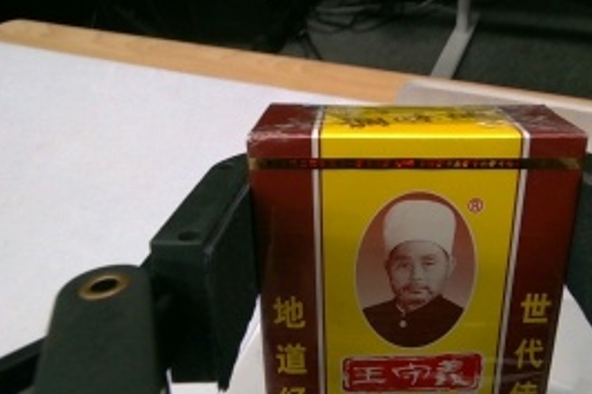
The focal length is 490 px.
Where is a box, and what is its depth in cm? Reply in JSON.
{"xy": [412, 199], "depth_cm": 8.5}
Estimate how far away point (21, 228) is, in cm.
31.2
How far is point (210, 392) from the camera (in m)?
0.23
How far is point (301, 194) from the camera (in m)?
0.09
